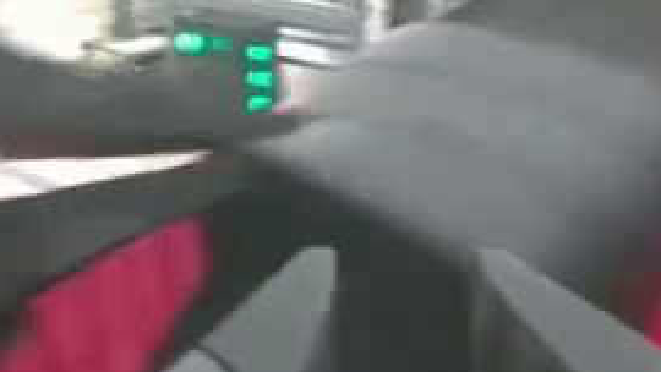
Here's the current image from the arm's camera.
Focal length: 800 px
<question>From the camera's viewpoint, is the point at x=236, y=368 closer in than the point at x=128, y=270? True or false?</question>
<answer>True.</answer>
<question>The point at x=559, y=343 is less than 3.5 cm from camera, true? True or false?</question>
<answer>False.</answer>
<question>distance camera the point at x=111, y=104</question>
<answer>~16.8 cm.</answer>
